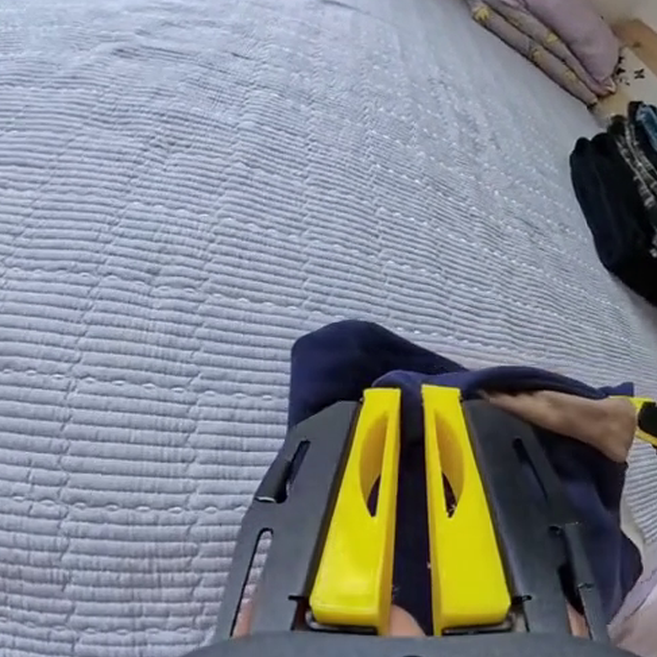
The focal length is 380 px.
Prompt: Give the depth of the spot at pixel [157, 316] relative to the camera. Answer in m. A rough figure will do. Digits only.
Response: 0.24

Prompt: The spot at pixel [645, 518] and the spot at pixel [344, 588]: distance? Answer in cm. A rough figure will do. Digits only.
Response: 55

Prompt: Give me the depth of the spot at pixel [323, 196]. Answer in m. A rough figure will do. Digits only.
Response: 0.36

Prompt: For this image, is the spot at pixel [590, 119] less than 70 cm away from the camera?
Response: No.

